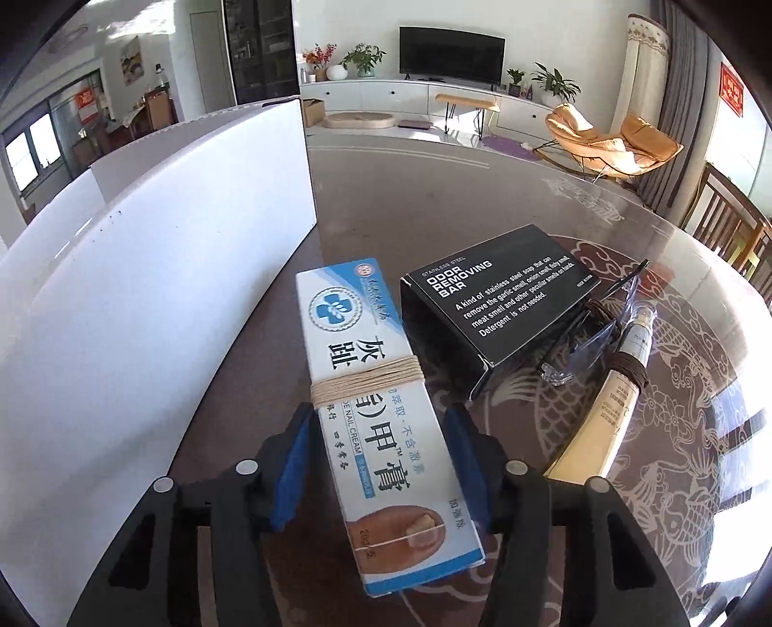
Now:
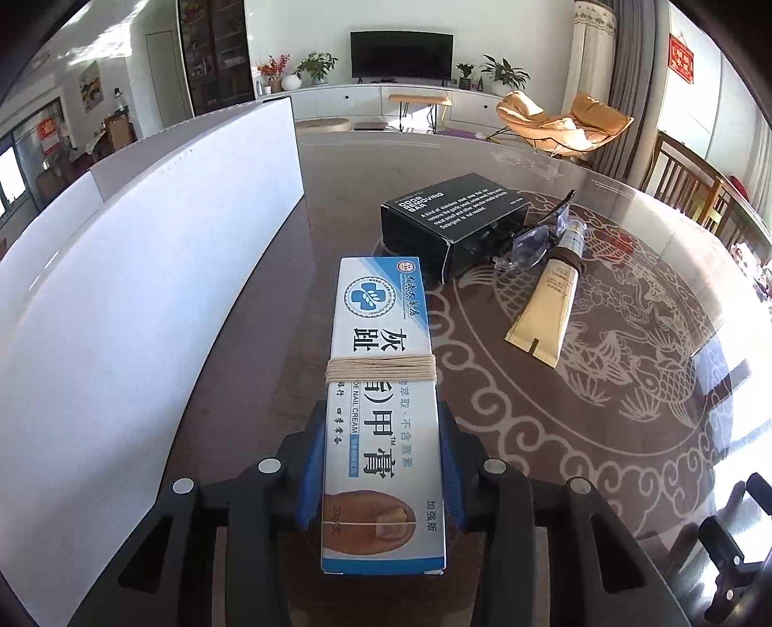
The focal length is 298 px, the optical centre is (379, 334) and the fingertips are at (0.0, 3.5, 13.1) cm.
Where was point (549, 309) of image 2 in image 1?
[595, 448]
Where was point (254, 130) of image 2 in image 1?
[258, 138]
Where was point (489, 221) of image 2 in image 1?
[547, 321]
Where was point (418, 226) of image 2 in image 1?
[449, 326]
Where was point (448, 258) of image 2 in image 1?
[485, 379]
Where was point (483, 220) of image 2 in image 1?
[540, 319]
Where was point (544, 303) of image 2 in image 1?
[591, 442]
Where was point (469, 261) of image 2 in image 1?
[511, 367]
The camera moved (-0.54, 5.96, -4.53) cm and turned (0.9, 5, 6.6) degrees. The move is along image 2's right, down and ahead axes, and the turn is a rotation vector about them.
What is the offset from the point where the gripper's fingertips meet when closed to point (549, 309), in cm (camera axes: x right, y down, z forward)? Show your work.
Same point in image 1: (595, 448)
Lens distortion: too large to triangulate
Depth ≈ 15.9 cm
Right of the camera ≈ 10.3 cm
Down from the camera ≈ -1.5 cm
Offset = (right, down, depth) - fingertips = (10.3, -1.5, 15.9) - (0.0, 3.5, 13.1) = (10.3, -5.0, 2.8) cm
Between the fingers? no
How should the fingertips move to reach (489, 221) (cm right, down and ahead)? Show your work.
Same point in image 1: (547, 321)
Lens distortion: too large to triangulate
Depth ≈ 17.0 cm
Right of the camera ≈ 7.0 cm
Down from the camera ≈ -7.2 cm
Offset = (right, down, depth) - fingertips = (7.0, -7.2, 17.0) - (0.0, 3.5, 13.1) = (7.0, -10.7, 3.9) cm
Between the fingers? no
